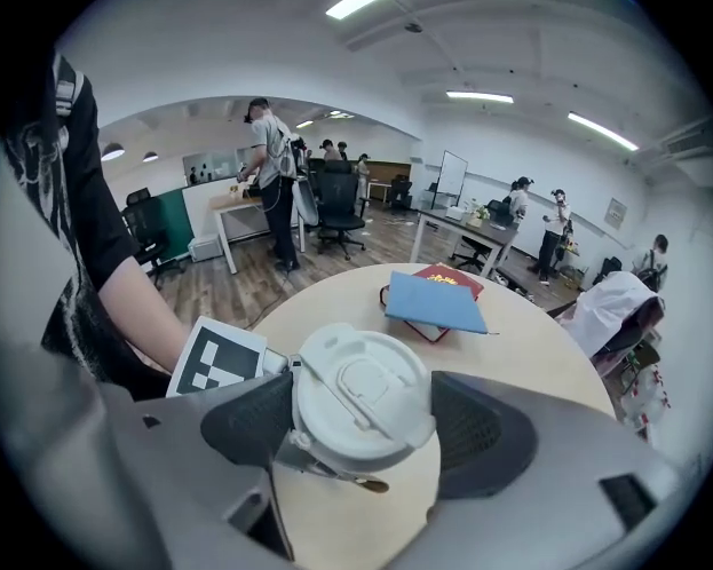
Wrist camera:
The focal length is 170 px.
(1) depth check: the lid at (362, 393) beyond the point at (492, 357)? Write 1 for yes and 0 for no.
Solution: 0
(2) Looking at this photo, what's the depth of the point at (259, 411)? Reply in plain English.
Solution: The depth of the point at (259, 411) is 55 mm.
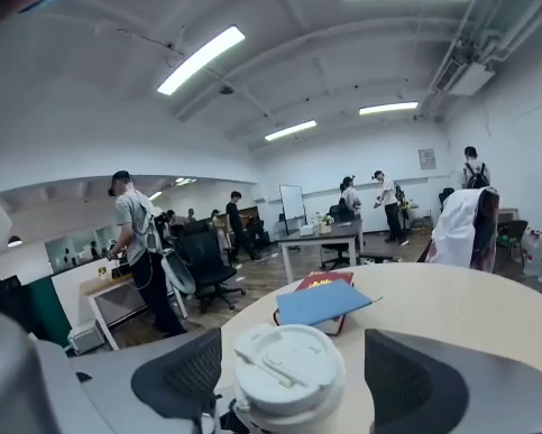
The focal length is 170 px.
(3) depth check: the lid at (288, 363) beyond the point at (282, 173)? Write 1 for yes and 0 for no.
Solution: 0
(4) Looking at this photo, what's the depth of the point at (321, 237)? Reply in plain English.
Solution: The depth of the point at (321, 237) is 1572 mm.
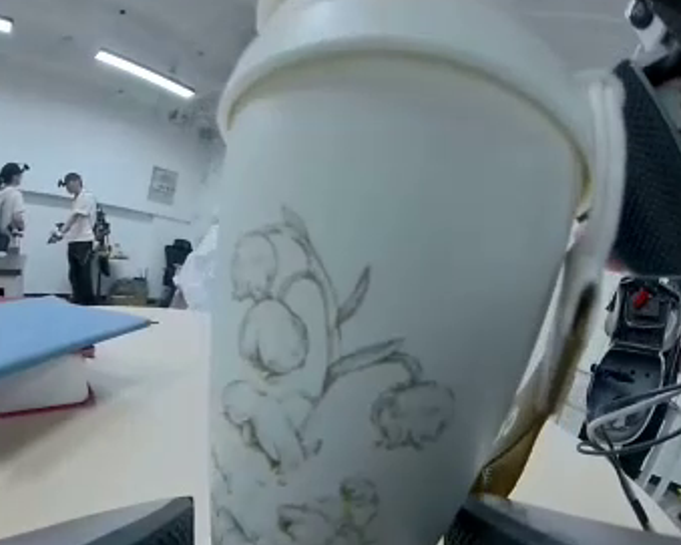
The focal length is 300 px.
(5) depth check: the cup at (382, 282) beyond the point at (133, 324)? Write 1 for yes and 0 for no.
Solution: 0
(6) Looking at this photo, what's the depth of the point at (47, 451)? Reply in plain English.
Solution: The depth of the point at (47, 451) is 126 mm.
